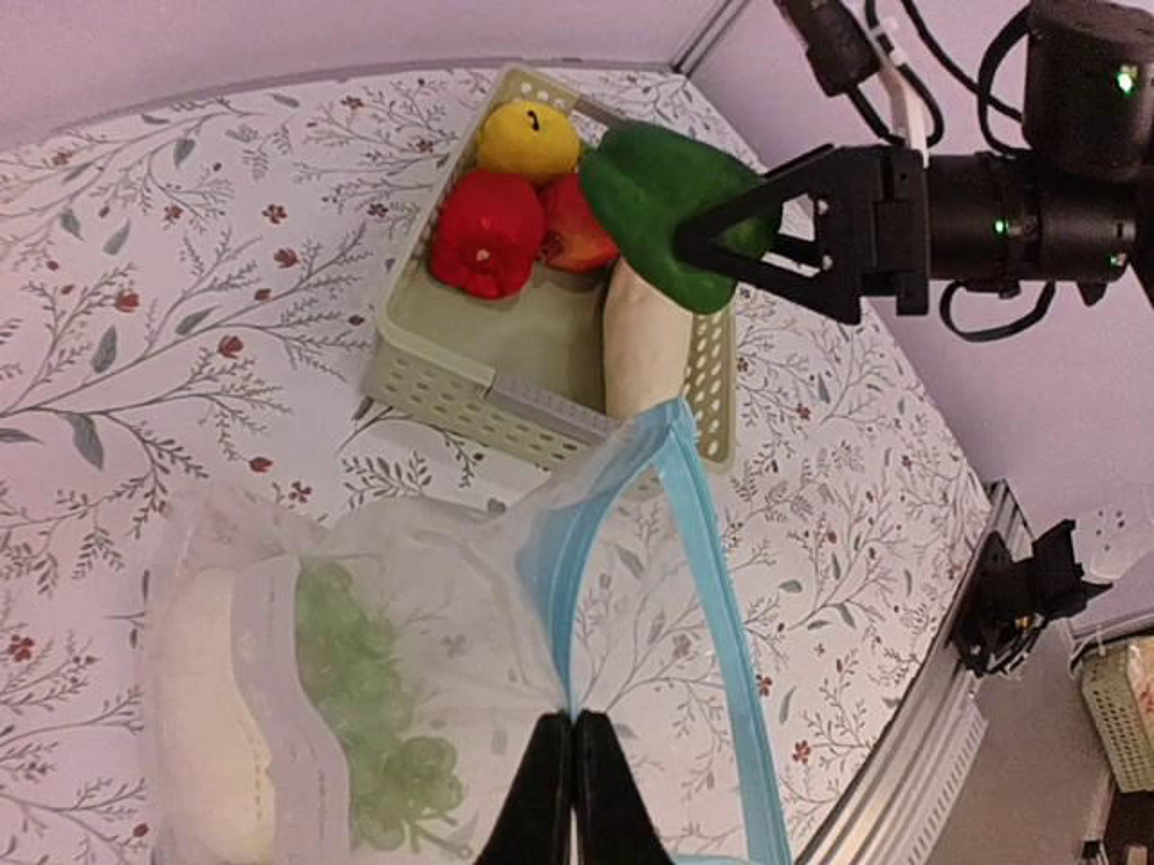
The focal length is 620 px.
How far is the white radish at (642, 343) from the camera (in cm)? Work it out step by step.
Physical span ≈ 5.6 cm
Edge pixels: (603, 337), (688, 352)
Span in pixels = √((688 - 603)² + (352 - 337)²) = 86 px
Depth = focal length · physical span / span in pixels = 620 · 5.6 / 86 = 40.4 cm
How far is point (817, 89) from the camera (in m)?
0.68
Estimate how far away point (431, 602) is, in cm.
30.4
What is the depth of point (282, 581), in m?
0.26
